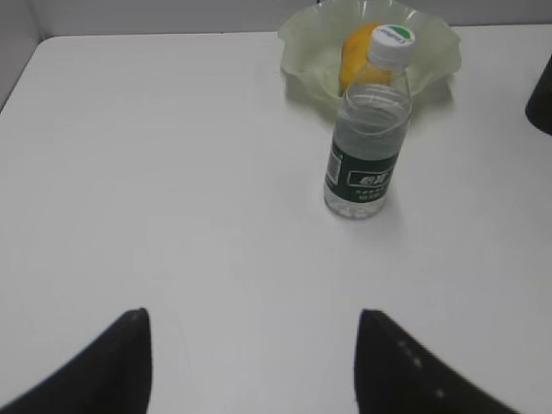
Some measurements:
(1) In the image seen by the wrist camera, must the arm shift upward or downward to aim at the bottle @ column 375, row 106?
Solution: up
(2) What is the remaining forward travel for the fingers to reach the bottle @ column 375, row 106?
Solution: about 268 mm
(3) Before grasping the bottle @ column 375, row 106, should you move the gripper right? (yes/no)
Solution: yes
